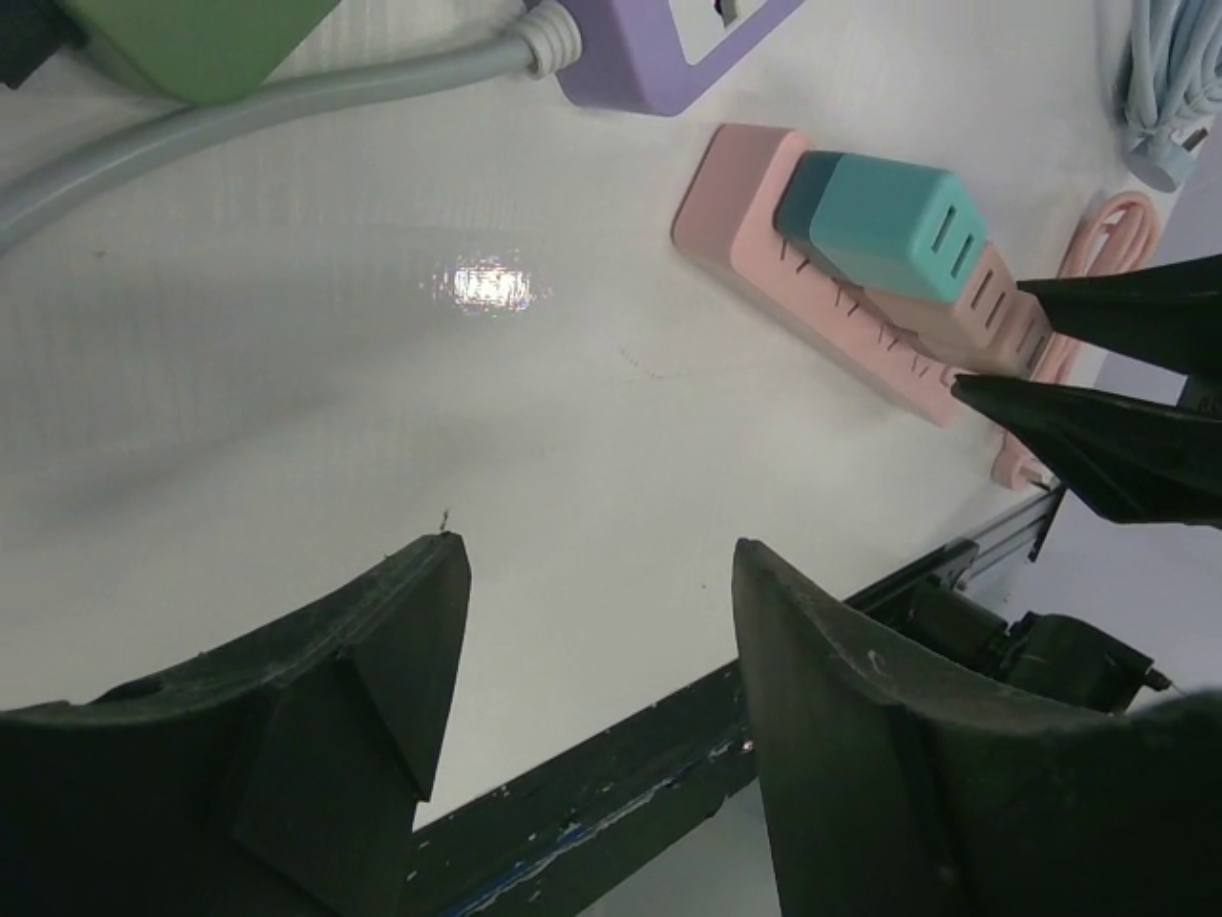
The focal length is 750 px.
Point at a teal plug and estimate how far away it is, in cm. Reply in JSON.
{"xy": [898, 228], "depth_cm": 19.3}
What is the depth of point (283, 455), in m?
0.179
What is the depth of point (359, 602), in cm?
10.2
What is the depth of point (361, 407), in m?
0.188
